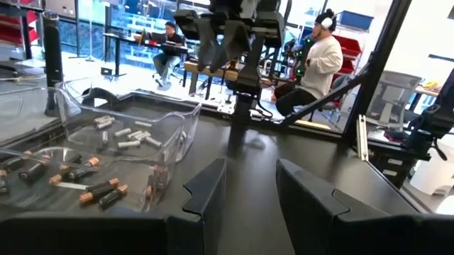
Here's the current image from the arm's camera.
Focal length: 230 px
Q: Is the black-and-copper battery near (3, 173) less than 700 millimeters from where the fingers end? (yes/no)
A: yes
